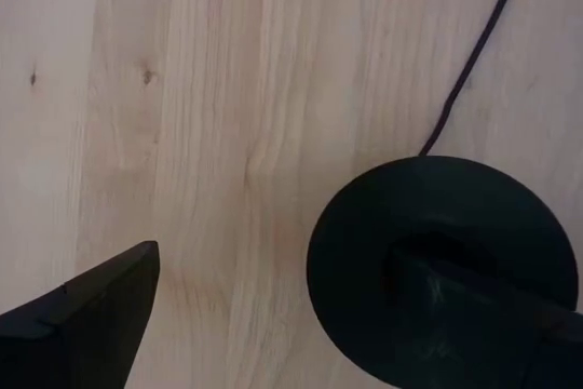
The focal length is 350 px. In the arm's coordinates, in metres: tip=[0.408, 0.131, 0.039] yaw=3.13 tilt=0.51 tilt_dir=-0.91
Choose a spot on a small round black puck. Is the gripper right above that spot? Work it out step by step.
Small round black puck: at (353, 249)
Going straight down, the gripper lands at: (298, 246)
Error right in the picture ~ 0.024 m
Error up in the picture ~ 0.003 m
Picture right, in the arm's axes = (cos(yaw), sin(yaw)) = (cos(3.13), sin(3.13)) = (-1.000, 0.012)
Picture up, in the arm's axes = (-sin(yaw), cos(yaw)) = (-0.012, -1.000)
Move = error right * picture right + error up * picture up = 0.024 * (-1.000, 0.012) + 0.003 * (-0.012, -1.000) = (-0.024, -0.003) m
New position = tip + move = (0.408, 0.131) + (-0.024, -0.003) = (0.384, 0.128) m
Length of the move = sqrt((-0.024)**2 + (-0.003)**2) = 0.024 m
Lined up (within 0.02 m)? 0.024 >= 0.02, so no
